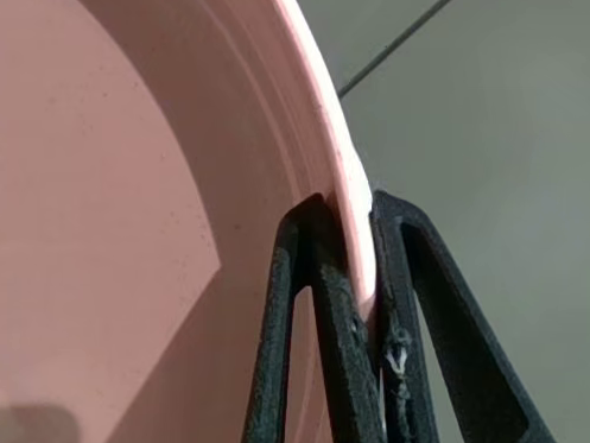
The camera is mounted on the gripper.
In camera coordinates, the spot at <101, 152> has a depth of 170 mm.
The camera's distance to the spot at <373, 156> comes out to 360 mm.
In camera coordinates, the spot at <86, 358> has a depth of 182 mm.
The direct distance between the spot at <143, 189> and the spot at <101, 73> works out to 26 mm.
The spot at <24, 360> is at a depth of 191 mm.
